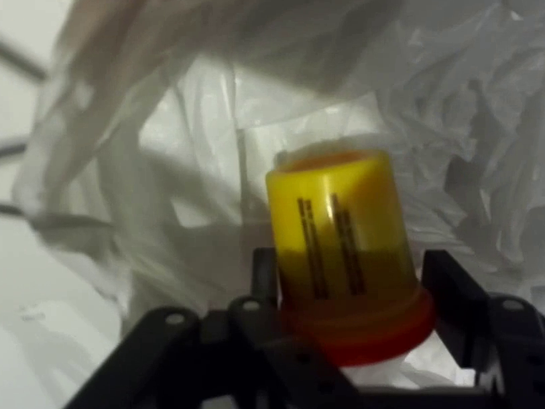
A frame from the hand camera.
Guess how far the spot at [146, 145] is from the lens. Round it.
=> ~16 cm.
Is the distance from the camera to the spot at [143, 259] smaller than the distance from the camera to the tub at [340, 235]? (Y/N)
=> N.
which is deeper the spot at [289, 256] or the spot at [44, 373]
=> The spot at [44, 373].
Distance of the spot at [40, 301] from the lens? Round it.
=> ~20 cm.
How far is the spot at [316, 404] away from the tub at [340, 235]? Round it.
=> ~6 cm.
Hey, which is nearer the camera, the spot at [0, 393] or the spot at [316, 404]?
=> The spot at [316, 404].
The spot at [146, 145] to the spot at [0, 393], how far? Round it.
=> ~16 cm.
How far apart are the spot at [40, 301] and the spot at [143, 259] in real space, point to point? Round it.
=> ~7 cm.
